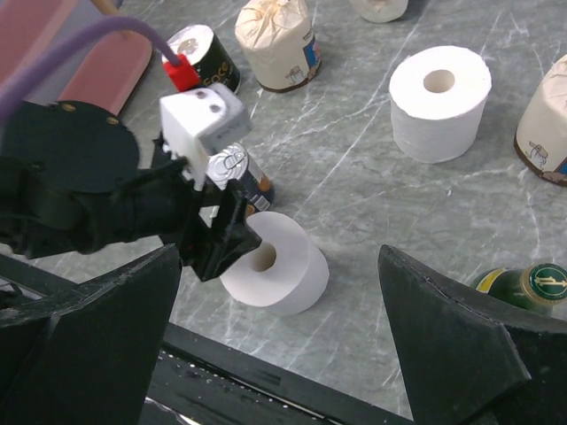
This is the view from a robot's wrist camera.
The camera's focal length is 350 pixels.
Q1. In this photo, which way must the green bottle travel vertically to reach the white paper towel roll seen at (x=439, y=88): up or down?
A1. Up.

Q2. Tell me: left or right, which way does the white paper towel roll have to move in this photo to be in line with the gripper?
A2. Left.

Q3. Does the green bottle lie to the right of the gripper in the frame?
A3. Yes.

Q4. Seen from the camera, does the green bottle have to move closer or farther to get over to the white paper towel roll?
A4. Farther.

